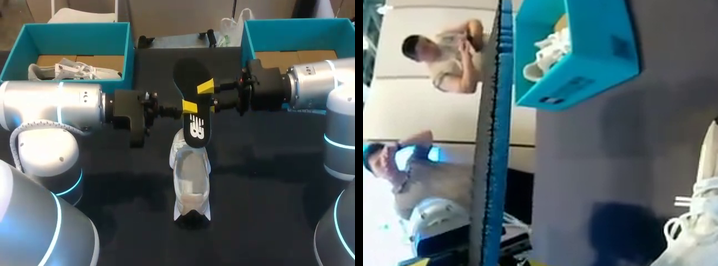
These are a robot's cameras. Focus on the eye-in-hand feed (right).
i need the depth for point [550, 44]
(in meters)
0.567
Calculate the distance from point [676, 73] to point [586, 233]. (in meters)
0.397
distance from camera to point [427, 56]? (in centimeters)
141.6
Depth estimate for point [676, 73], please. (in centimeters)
33.6
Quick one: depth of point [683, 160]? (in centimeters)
31.7
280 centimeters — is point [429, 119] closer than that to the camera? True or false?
True
